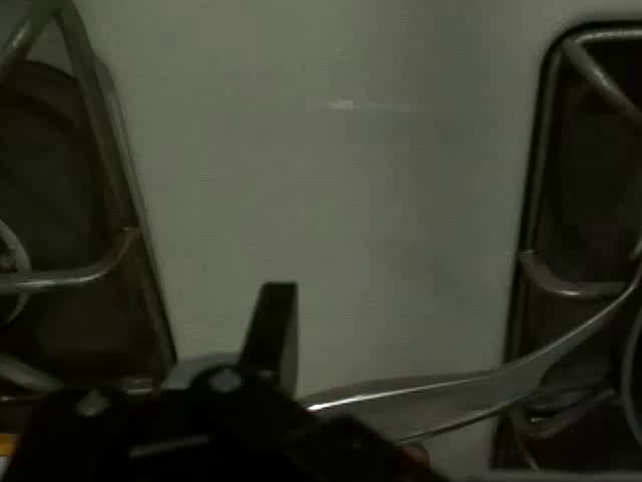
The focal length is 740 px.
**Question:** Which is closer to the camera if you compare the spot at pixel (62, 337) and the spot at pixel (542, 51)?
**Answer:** the spot at pixel (542, 51)

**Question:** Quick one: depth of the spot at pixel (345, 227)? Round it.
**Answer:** 34 centimetres

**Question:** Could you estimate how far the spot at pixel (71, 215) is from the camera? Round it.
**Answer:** 34 centimetres

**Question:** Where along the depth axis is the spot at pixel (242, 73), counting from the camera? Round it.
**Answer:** 29 centimetres

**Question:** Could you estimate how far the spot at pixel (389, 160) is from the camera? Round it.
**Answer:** 31 centimetres

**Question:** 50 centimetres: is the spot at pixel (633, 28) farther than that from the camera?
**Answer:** no

